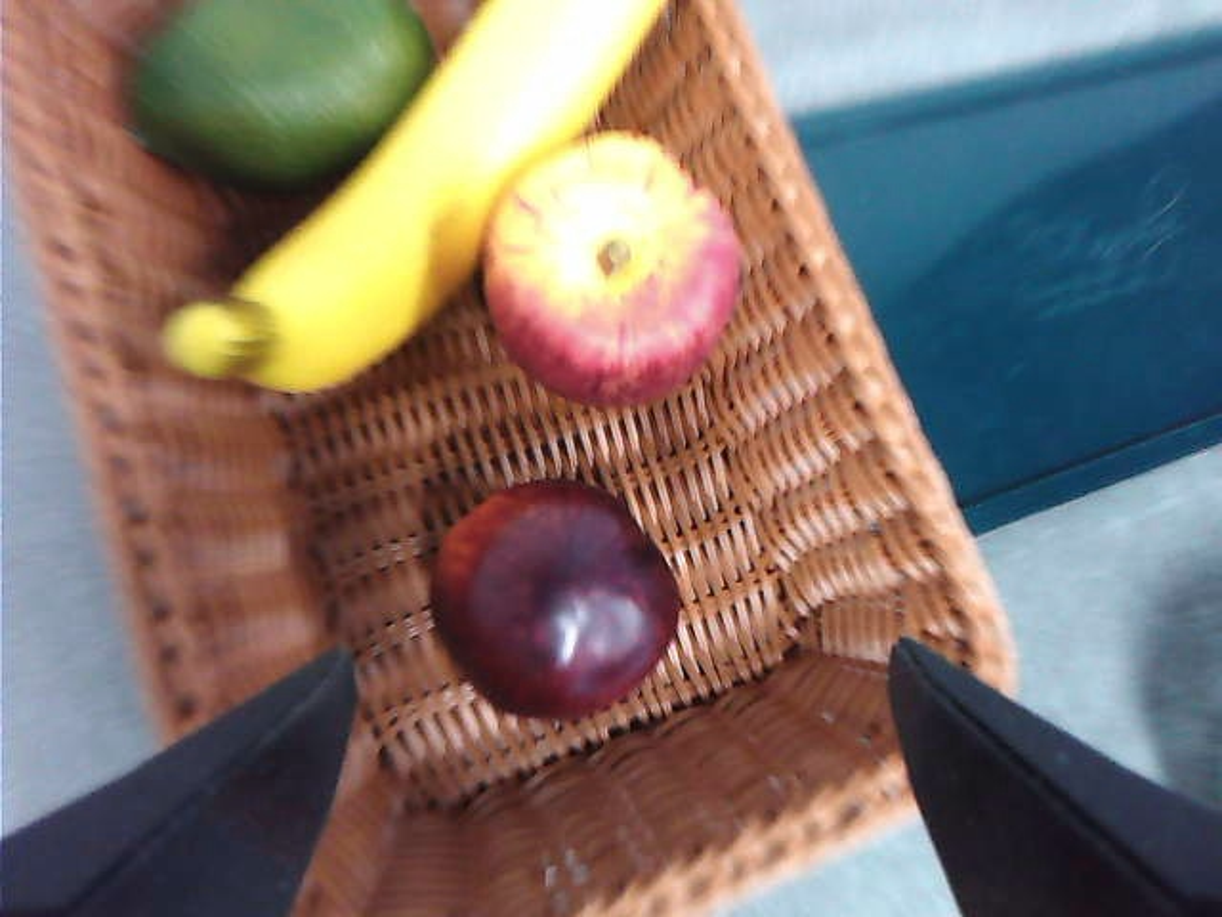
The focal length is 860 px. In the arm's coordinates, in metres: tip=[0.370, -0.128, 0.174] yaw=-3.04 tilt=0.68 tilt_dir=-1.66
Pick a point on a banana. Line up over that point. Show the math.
Banana: pixel (411, 201)
Going straight down, the gripper lands at: (580, 692)
Gap right in the image ≈ -0.045 m
Gap up in the image ≈ 0.128 m
Image right, in the arm's axes = (cos(yaw), sin(yaw)) = (cos(-3.04), sin(-3.04)) = (-0.995, -0.101)
Image up, in the arm's axes = (-sin(yaw), cos(yaw)) = (0.101, -0.995)
Move = gap right × image right + gap up × image up = -0.045 × (-0.995, -0.101) + 0.128 × (0.101, -0.995) = (0.058, -0.123) m
New position = tip + move = (0.370, -0.128) + (0.058, -0.123) = (0.428, -0.251) m
Distance to move = √(0.058² + (-0.123)²) = 0.136 m
Already lined up (within 0.02 m)? 0.136 ≥ 0.02, so no
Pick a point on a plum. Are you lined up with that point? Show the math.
Plum: pixel (556, 598)
Going straight down, the gripper lands at: (580, 692)
Gap right in the image ≈ -0.006 m
Gap up in the image ≈ 0.021 m
Image right, in the arm's axes = (cos(yaw), sin(yaw)) = (cos(-3.04), sin(-3.04)) = (-0.995, -0.101)
Image up, in the arm's axes = (-sin(yaw), cos(yaw)) = (0.101, -0.995)
Move = gap right × image right + gap up × image up = -0.006 × (-0.995, -0.101) + 0.021 × (0.101, -0.995) = (0.008, -0.020) m
New position = tip + move = (0.370, -0.128) + (0.008, -0.020) = (0.378, -0.148) m
Distance to move = √(0.008² + (-0.020)²) = 0.022 m
Lined up (within 0.02 m)? 0.022 ≥ 0.02, so no
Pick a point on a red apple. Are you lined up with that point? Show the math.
Red apple: pixel (611, 268)
Going straight down, the gripper lands at: (580, 692)
Gap right in the image ≈ 0.007 m
Gap up in the image ≈ 0.104 m
Image right, in the arm's axes = (cos(yaw), sin(yaw)) = (cos(-3.04), sin(-3.04)) = (-0.995, -0.101)
Image up, in the arm's axes = (-sin(yaw), cos(yaw)) = (0.101, -0.995)
Move = gap right × image right + gap up × image up = 0.007 × (-0.995, -0.101) + 0.104 × (0.101, -0.995) = (0.004, -0.104) m
New position = tip + move = (0.370, -0.128) + (0.004, -0.104) = (0.374, -0.232) m
Distance to move = √(0.004² + (-0.104)²) = 0.104 m
Lined up (within 0.02 m)? 0.104 ≥ 0.02, so no
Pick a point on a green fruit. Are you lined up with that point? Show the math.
Green fruit: pixel (277, 81)
Going straight down, the gripper lands at: (580, 692)
Gap right in the image ≈ -0.081 m
Gap up in the image ≈ 0.158 m
Image right, in the arm's axes = (cos(yaw), sin(yaw)) = (cos(-3.04), sin(-3.04)) = (-0.995, -0.101)
Image up, in the arm's axes = (-sin(yaw), cos(yaw)) = (0.101, -0.995)
Move = gap right × image right + gap up × image up = -0.081 × (-0.995, -0.101) + 0.158 × (0.101, -0.995) = (0.097, -0.149) m
New position = tip + move = (0.370, -0.128) + (0.097, -0.149) = (0.467, -0.277) m
Distance to move = √(0.097² + (-0.149)²) = 0.178 m
Lined up (within 0.02 m)? 0.178 ≥ 0.02, so no
